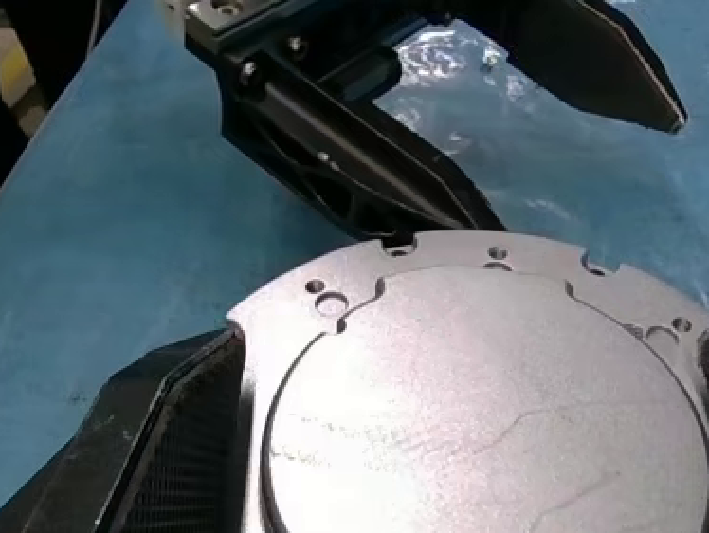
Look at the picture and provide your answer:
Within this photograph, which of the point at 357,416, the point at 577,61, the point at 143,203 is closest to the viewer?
the point at 357,416

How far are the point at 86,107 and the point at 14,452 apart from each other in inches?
6.50

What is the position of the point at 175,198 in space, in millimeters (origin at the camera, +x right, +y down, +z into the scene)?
(-56, -21, 241)

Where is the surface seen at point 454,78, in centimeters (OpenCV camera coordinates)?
(3.6, -6.7, 26.6)

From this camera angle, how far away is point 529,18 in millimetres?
190

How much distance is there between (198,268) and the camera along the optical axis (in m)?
0.214

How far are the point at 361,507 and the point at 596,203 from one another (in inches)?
5.84

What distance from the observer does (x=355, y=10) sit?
17.4cm

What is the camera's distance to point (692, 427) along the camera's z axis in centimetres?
8.6

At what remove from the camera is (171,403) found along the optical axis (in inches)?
3.06

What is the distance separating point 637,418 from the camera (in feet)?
0.285

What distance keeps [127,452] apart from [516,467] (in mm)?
42

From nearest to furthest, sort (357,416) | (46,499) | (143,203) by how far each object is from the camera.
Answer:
(46,499)
(357,416)
(143,203)

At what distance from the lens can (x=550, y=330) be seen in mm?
98

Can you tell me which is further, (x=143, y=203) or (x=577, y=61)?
(x=143, y=203)

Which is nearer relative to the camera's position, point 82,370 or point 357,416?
point 357,416

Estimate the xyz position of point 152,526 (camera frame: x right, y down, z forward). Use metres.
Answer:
(-0.018, 0.024, 0.068)

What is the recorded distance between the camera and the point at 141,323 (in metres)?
0.200

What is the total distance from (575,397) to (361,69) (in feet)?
0.372

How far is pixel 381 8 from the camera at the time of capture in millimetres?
185
